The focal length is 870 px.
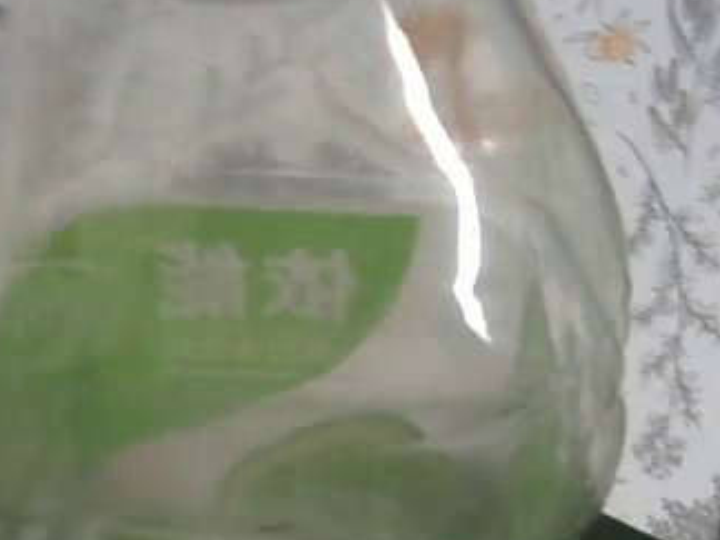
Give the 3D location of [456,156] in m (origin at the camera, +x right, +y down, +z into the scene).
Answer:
(0.036, -0.043, 0.348)

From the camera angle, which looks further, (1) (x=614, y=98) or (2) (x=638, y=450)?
(1) (x=614, y=98)

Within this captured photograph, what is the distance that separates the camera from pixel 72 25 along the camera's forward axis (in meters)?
0.362

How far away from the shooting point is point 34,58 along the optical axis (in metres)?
0.373

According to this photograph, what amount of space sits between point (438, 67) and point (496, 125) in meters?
0.032

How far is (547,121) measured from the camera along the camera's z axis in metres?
0.357

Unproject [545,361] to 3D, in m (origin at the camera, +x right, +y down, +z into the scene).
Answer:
(0.069, 0.035, 0.336)

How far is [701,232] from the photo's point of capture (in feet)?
1.127

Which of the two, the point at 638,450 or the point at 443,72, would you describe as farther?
the point at 443,72

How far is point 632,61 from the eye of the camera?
360 millimetres

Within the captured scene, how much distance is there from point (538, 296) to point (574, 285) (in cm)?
1.4

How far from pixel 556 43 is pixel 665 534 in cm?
19.2

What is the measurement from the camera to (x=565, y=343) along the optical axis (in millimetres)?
338

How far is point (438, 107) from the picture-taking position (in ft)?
1.155

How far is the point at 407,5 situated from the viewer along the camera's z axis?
36.3 cm

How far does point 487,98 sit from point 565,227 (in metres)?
0.059

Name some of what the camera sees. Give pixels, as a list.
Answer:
- clear green-label bottle (283, 474)
